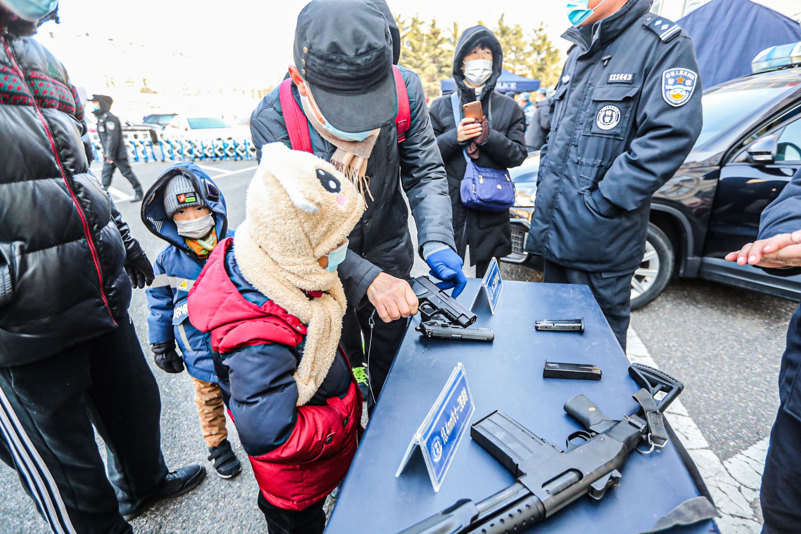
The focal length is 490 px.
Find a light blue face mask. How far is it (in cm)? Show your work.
Location: (331, 128)
Edges: (300, 102), (363, 140)
Apparent span = sqrt((363 - 300)^2 + (140 - 102)^2) = 74 px
Actual span: about 14.5 cm
Depth = focal length * actual span / apparent span = 490 * 14.5 / 74 = 96.0 cm
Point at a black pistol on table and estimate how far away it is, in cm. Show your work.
Location: (444, 314)
Edges: (409, 283), (491, 340)
Apparent span = sqrt((491 - 409)^2 + (340 - 283)^2) = 100 px
Actual span: about 19.3 cm
Depth = focal length * actual span / apparent span = 490 * 19.3 / 100 = 94.6 cm
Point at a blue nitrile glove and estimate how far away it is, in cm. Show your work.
Location: (448, 270)
Edges: (437, 252), (460, 292)
Apparent span = sqrt((460 - 437)^2 + (292 - 252)^2) = 46 px
Actual span: about 10.0 cm
Depth = focal length * actual span / apparent span = 490 * 10.0 / 46 = 106.5 cm
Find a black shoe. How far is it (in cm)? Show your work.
Location: (173, 487)
Edges: (125, 518), (203, 467)
Apparent span = sqrt((203 - 125)^2 + (518 - 467)^2) = 93 px
Actual span: about 23.7 cm
Depth = focal length * actual span / apparent span = 490 * 23.7 / 93 = 124.9 cm
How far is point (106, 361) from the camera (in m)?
1.011
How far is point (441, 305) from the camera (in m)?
0.951
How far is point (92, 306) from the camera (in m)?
0.917
